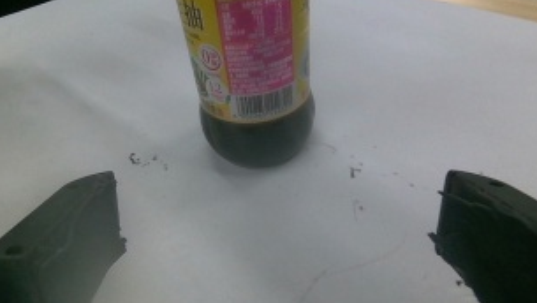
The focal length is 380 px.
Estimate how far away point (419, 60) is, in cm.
27.8
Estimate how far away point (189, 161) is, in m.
0.229
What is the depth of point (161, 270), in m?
0.176
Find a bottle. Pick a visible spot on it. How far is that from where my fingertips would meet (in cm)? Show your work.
Where the fingertips would meet: pixel (272, 187), depth ≈ 11.2 cm
Bottle: pixel (249, 51), depth ≈ 16.6 cm
Ahead = object depth - fingertip depth = 16.6 - 11.2 = 5.4 cm
Right of the fingertips ≈ -0.6 cm
Down from the fingertips ≈ -5.6 cm
Straight-line distance = √(ahead² + right² + down²) = √(5.4² + (-0.6)² + (-5.6)²) = 7.8 cm
